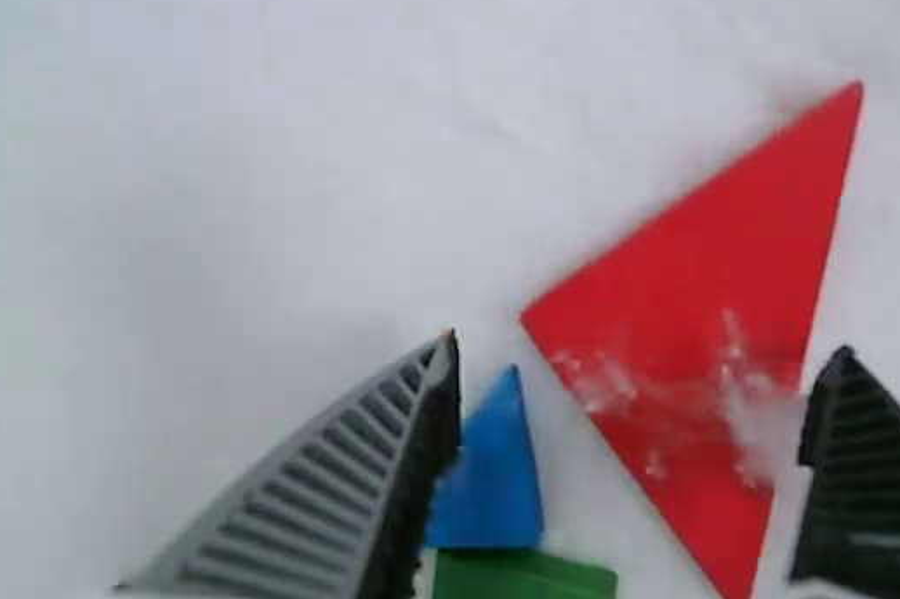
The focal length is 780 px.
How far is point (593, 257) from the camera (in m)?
0.159
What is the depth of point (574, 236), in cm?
15.9
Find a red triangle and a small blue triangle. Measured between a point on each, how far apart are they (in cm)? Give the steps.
Red triangle: at (716, 311), depth ≈ 15.4 cm
Small blue triangle: at (487, 474), depth ≈ 16.1 cm
Gap across the image ≈ 5.7 cm
Depth gap = 16.1 - 15.4 = 0.7 cm
Straight-line distance = sqrt(gap across the image^2 + depth gap^2) = sqrt(5.7^2 + 0.7^2) = 5.7 cm
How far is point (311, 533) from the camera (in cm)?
8.7
